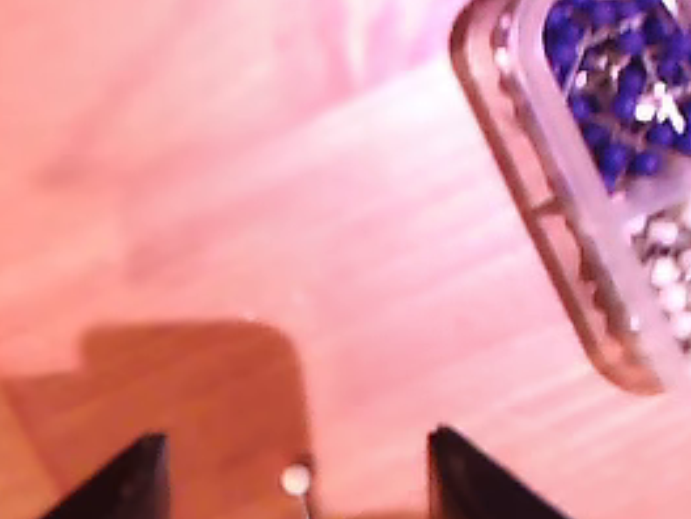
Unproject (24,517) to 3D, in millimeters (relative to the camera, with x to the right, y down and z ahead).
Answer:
(-46, 37, 167)

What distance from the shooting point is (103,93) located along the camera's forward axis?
15.9cm

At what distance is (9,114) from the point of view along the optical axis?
0.158m

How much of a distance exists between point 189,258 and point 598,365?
0.062 metres

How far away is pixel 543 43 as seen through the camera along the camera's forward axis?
161 mm

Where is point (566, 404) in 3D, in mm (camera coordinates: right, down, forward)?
(32, 21, 177)

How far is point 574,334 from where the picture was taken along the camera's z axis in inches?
6.91

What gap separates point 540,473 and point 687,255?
3.8cm

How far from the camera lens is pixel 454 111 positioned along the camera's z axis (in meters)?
0.168

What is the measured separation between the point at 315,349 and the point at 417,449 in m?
0.021

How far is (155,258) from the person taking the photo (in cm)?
16.4

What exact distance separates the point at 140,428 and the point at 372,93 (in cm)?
5.8

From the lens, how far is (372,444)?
0.173 metres

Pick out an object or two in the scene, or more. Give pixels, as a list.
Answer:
- clear box [658,93]

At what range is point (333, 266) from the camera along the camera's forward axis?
16.8cm
